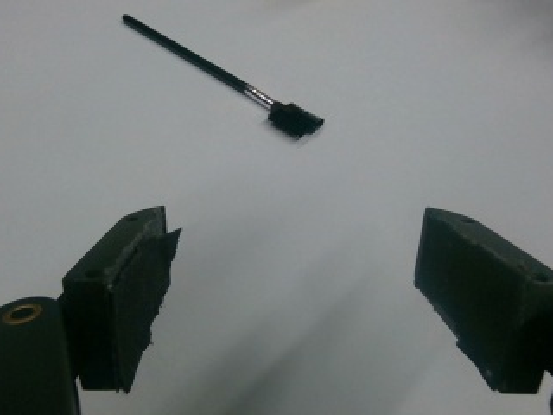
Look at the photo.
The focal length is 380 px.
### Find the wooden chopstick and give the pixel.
Not in this picture

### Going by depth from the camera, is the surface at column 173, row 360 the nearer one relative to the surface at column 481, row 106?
Yes

